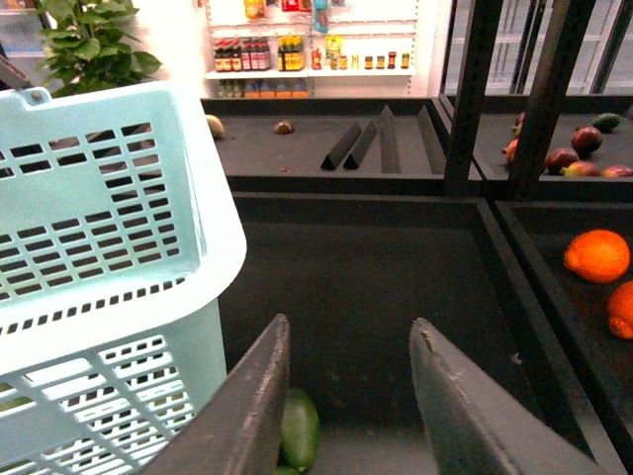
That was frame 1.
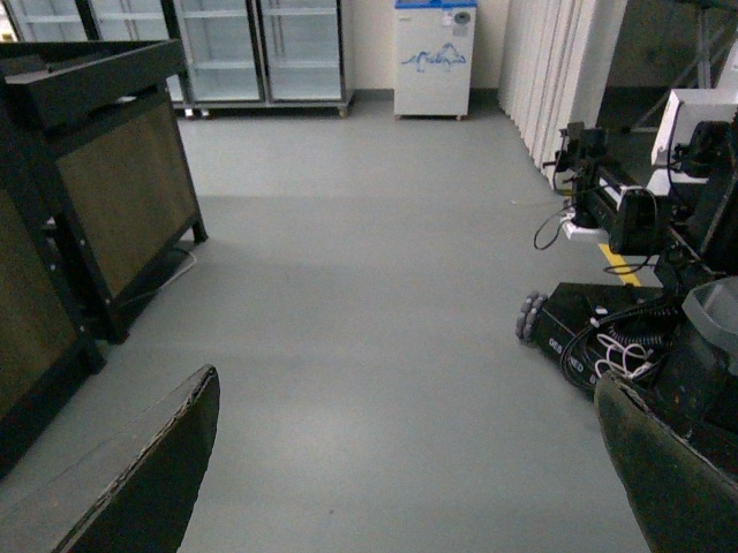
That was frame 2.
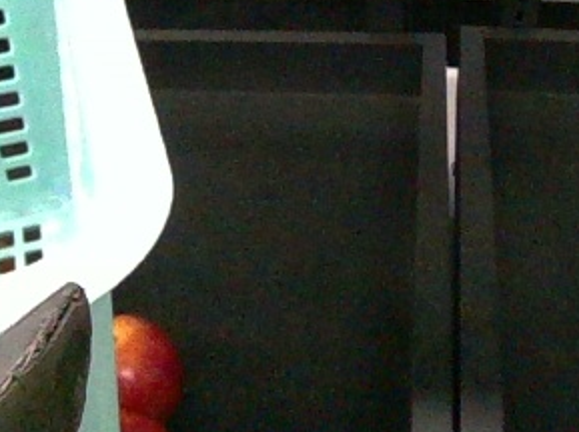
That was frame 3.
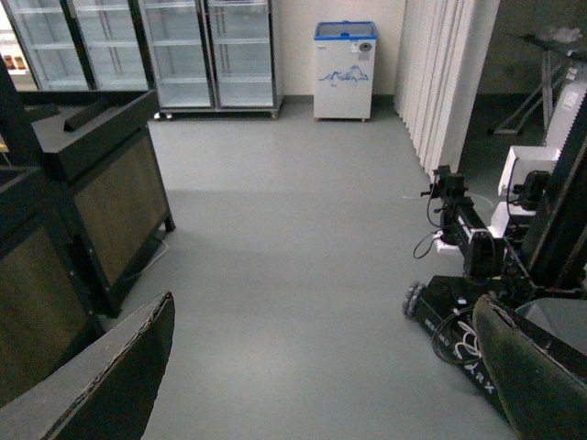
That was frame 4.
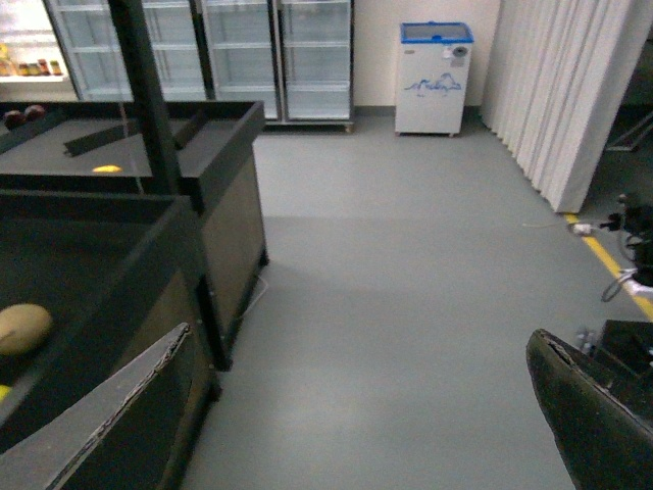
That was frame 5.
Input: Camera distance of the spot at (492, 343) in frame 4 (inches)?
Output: 3.6 inches.
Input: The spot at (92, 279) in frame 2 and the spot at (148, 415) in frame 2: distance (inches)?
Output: 51.0 inches.
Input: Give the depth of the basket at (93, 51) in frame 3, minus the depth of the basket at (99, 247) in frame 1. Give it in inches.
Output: -6.4 inches.
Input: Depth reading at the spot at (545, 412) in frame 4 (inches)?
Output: 3.0 inches.
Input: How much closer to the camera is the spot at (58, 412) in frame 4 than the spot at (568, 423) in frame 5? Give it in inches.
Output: 1.0 inches.
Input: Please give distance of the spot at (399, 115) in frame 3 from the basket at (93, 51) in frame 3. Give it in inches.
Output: 26.9 inches.
